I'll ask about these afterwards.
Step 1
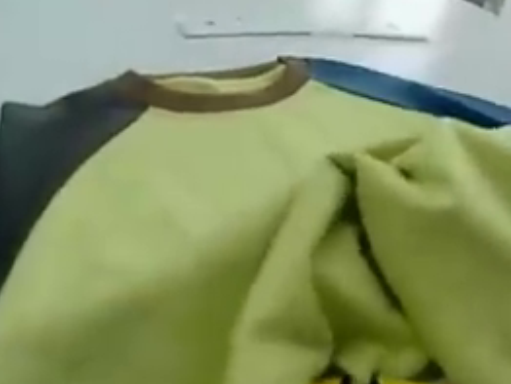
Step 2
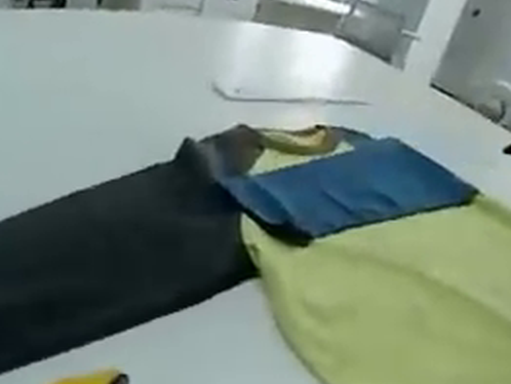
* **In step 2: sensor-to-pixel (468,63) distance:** 482.5 cm
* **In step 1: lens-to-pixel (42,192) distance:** 17.2 cm
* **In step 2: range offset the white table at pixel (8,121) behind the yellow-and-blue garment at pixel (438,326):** 11.8 cm
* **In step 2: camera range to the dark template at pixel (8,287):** 20.9 cm
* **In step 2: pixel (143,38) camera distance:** 74.6 cm
